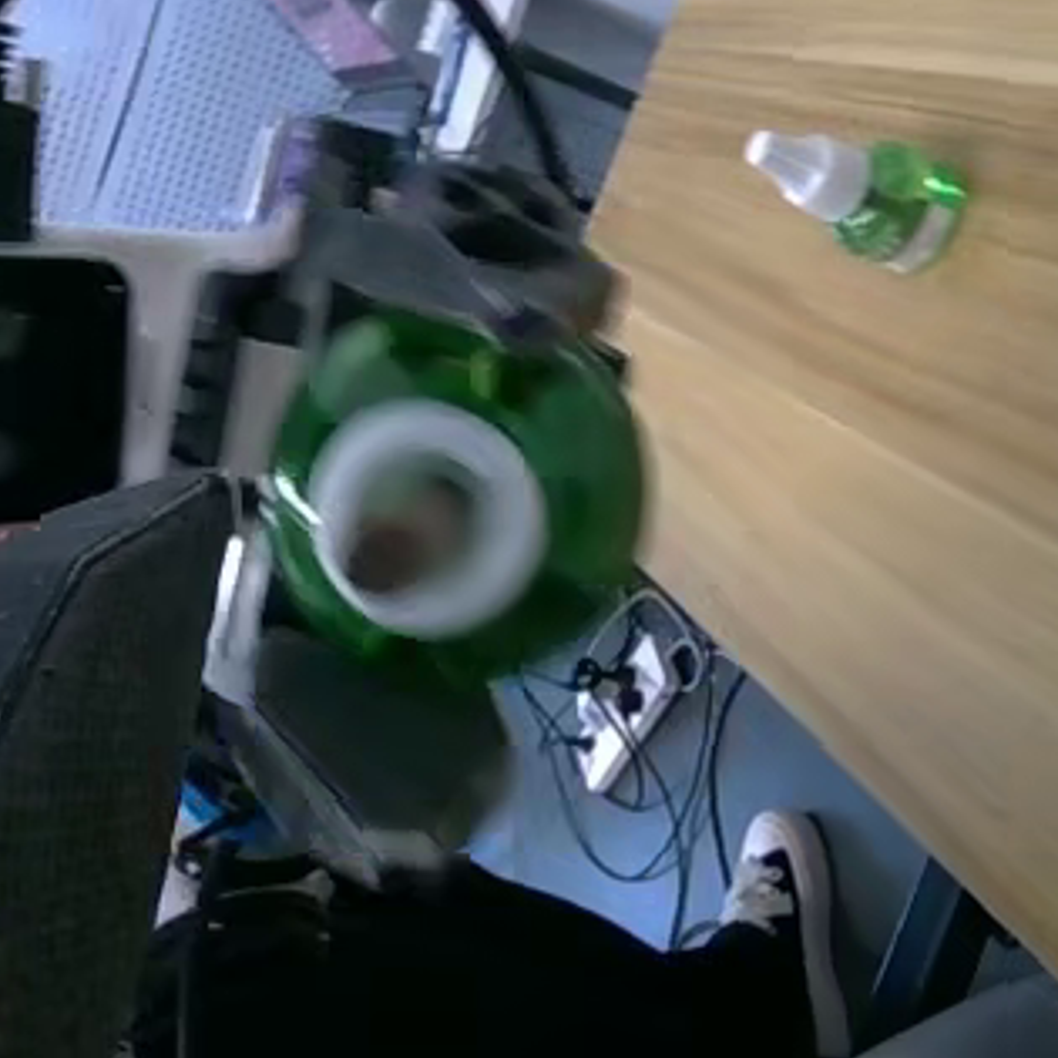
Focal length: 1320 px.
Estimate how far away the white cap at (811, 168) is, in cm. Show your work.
Actual size ≈ 4.6 cm
Edges: (751, 138), (865, 195)
Apparent size = √((865 - 751)² + (195 - 138)²) = 127 px
Depth = focal length × actual size / apparent size = 1320 × 4.6 / 127 = 47.8 cm
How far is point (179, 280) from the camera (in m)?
0.206
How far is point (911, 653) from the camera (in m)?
0.461
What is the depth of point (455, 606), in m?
0.138
